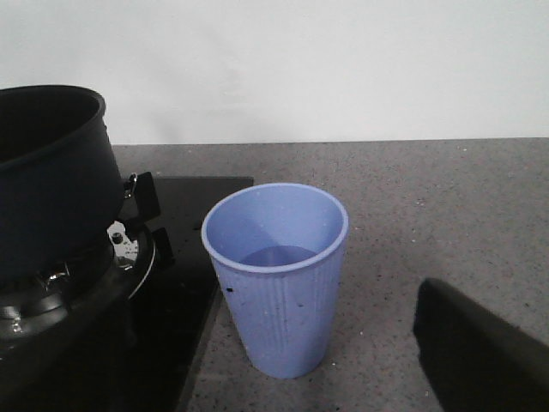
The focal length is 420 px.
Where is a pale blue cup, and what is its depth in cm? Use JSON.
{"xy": [280, 275], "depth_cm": 20.5}
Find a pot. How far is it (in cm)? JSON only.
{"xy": [47, 176], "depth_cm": 25.5}
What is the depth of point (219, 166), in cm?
52.0
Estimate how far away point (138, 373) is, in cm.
27.7
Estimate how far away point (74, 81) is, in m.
0.564
